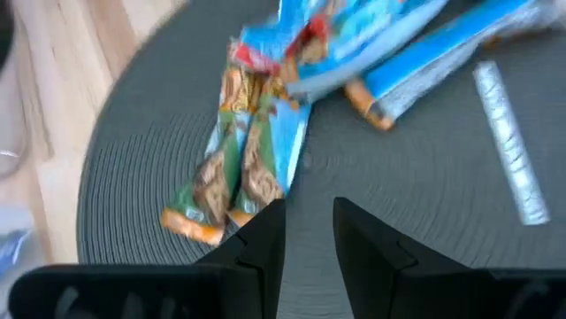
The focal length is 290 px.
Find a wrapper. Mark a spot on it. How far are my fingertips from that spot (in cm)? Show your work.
Where the fingertips would meet: pixel (312, 212), depth: about 11.0 cm
Wrapper: pixel (195, 213), depth: about 19.4 cm
Forward = object depth - fingertip depth = 19.4 - 11.0 = 8.4 cm
Right of the fingertips: about -7.1 cm
Down from the fingertips: about 1.5 cm
Distance = sqrt(forward^2 + right^2 + down^2) = sqrt(8.4^2 + (-7.1)^2 + 1.5^2) = 11.1 cm
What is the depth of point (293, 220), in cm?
18.8
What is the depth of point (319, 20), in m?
0.185
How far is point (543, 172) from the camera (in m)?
0.162
